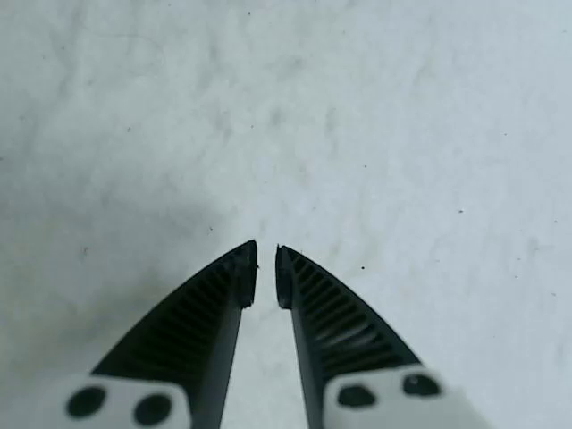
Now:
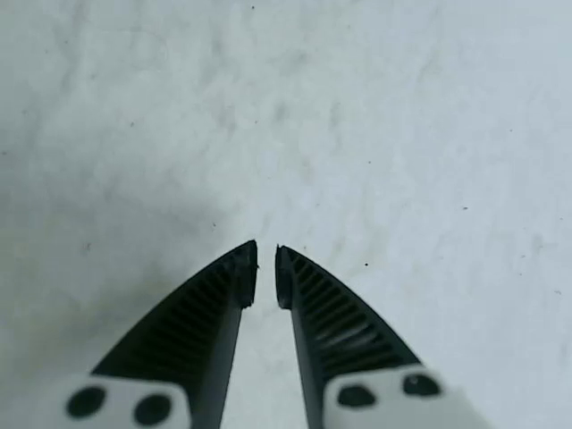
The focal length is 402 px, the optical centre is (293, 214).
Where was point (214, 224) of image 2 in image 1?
[211, 228]
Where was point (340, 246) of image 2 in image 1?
[336, 249]
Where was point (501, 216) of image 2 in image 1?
[497, 219]
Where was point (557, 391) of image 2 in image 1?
[555, 392]
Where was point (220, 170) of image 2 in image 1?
[216, 174]
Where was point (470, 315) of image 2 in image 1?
[467, 317]
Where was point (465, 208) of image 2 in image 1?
[460, 211]
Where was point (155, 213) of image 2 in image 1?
[152, 217]
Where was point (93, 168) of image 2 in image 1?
[90, 173]
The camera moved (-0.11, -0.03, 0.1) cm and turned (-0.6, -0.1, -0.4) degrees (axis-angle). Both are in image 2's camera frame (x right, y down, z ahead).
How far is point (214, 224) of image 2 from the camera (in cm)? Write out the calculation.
In image 1: (211, 228)
Lens distortion: small
With the camera's turn undone = (211, 228) rotated by (0.6, 0.1, 0.4) degrees = (212, 223)
Parallax in x = 212 - 214 = -2 px, too small to triangulate
Estimated depth ~ 15.0 cm
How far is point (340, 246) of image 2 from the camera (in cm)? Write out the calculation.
In image 1: (336, 249)
Lens distortion: small
With the camera's turn undone = (336, 249) rotated by (0.6, 0.1, 0.4) degrees = (336, 245)
Parallax in x = 336 - 340 = -4 px, too small to triangulate
Estimated depth ~ 16.9 cm
